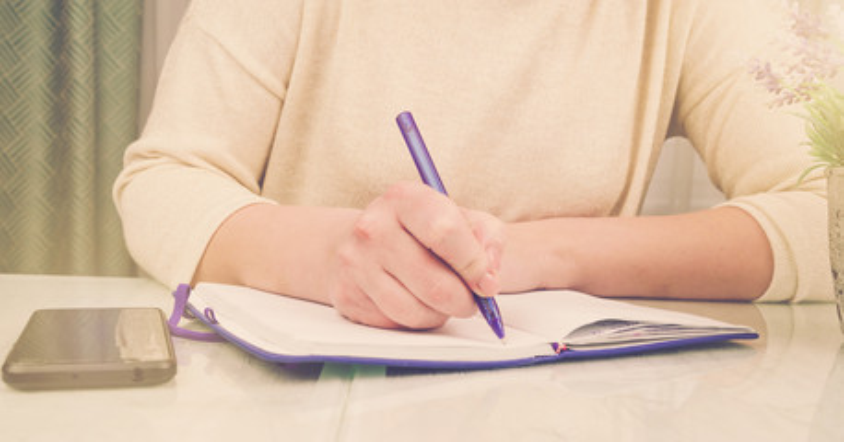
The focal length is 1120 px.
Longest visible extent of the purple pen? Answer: ~13.5 cm
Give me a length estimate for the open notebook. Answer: ~30.0 cm
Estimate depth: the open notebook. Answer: ~55.7 cm
